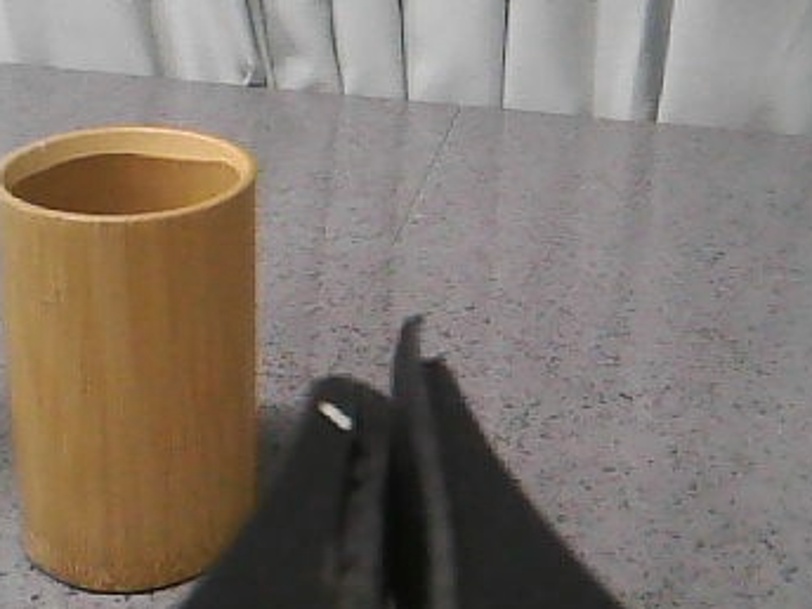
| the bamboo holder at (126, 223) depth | 33.2cm |
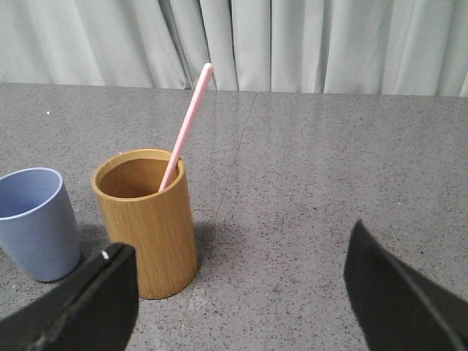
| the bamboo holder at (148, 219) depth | 30.6cm |
